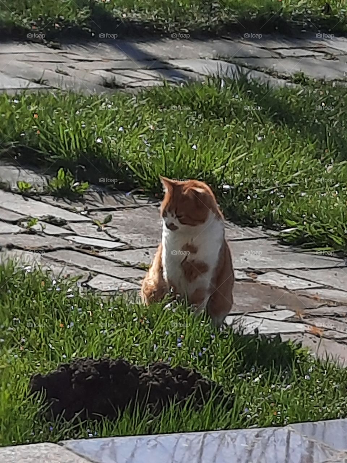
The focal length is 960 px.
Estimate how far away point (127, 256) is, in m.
5.098
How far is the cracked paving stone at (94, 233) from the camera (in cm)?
536.3
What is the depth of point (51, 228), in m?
5.305
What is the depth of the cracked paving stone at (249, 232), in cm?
560.9
